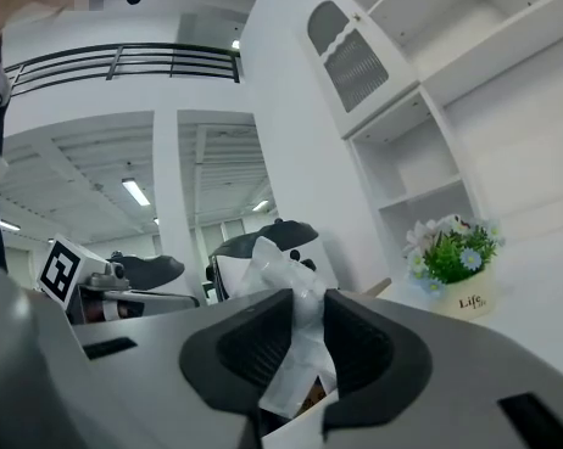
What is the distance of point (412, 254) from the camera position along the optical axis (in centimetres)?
26.1

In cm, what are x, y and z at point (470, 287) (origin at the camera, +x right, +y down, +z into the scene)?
(31.0, 12.1, 21.0)

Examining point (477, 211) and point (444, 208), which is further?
point (444, 208)

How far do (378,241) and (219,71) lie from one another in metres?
2.864

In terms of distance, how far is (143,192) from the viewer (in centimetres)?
334.5

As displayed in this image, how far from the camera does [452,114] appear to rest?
38.8 centimetres

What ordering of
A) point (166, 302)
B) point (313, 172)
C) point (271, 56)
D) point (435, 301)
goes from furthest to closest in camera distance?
point (271, 56)
point (313, 172)
point (435, 301)
point (166, 302)

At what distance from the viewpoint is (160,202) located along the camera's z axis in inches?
52.48

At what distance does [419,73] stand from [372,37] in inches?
7.86

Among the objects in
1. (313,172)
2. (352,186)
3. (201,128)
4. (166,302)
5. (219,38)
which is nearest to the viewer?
(166,302)

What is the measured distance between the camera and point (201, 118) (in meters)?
1.740

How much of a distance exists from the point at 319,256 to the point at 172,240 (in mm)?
1086

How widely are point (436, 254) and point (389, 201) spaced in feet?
0.914

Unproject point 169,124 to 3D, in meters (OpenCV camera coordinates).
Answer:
(-1.061, -0.876, 1.455)

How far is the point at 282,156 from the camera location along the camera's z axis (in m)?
1.445

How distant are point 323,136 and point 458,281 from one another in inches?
38.47

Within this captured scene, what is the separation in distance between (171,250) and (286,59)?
5.560 feet

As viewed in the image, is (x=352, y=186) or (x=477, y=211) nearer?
(x=477, y=211)

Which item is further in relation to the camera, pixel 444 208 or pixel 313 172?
pixel 313 172

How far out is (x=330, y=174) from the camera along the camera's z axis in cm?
99.3

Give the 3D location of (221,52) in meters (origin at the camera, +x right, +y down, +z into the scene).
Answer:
(-1.011, -2.479, 2.028)

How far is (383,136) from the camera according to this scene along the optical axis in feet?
1.818

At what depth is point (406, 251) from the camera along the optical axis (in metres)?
0.309
